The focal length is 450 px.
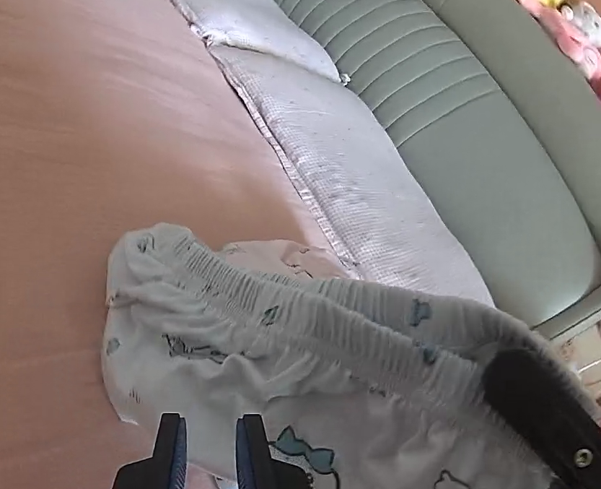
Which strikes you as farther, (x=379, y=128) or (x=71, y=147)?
(x=379, y=128)

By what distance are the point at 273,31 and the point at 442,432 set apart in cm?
90.0

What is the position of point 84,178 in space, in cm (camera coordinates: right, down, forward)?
(-16.1, -5.5, 31.2)

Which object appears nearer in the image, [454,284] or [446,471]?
[446,471]

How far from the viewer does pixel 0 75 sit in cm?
29.8

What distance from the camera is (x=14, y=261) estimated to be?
0.226 metres

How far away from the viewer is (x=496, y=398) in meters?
0.125

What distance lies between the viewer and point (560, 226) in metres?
0.815

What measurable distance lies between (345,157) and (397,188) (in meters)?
0.120

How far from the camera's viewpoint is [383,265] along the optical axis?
0.606 meters

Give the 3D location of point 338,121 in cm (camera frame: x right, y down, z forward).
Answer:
(7.0, -21.3, 76.3)

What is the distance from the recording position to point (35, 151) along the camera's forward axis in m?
0.286

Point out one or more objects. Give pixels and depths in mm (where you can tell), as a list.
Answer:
- shorts (288, 366)
- headboard (468, 106): 904 mm

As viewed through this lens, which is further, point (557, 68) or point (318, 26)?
point (318, 26)

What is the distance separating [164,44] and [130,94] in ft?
0.630

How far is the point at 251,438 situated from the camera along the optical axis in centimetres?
9.8

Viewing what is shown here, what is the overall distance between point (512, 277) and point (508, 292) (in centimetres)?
3.0

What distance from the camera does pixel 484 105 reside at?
89.5cm
